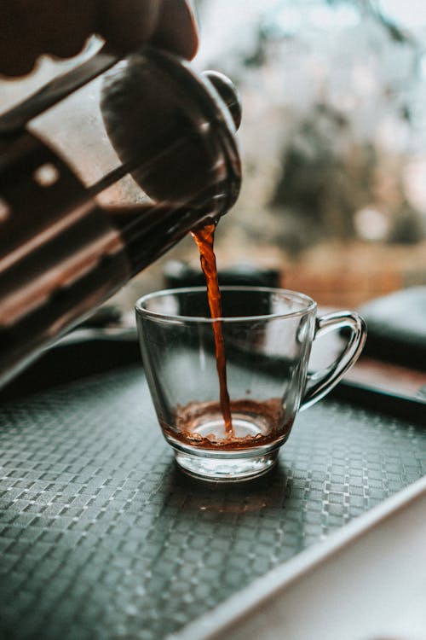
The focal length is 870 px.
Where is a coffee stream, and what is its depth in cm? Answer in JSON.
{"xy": [215, 312], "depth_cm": 38.6}
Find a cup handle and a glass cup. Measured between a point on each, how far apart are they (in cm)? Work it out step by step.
Cup handle: pixel (342, 362), depth: about 39.3 cm
Glass cup: pixel (250, 372), depth: about 39.4 cm
Difference across the image: about 4.2 cm
Depth difference = 39.4 - 39.3 = 0.1 cm
Straight-line distance = sqrt(difference across the image^2 + depth difference^2) = sqrt(4.2^2 + 0.1^2) = 4.2 cm
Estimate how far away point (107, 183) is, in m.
0.30
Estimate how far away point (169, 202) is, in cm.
31.0
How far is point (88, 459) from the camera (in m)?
0.39
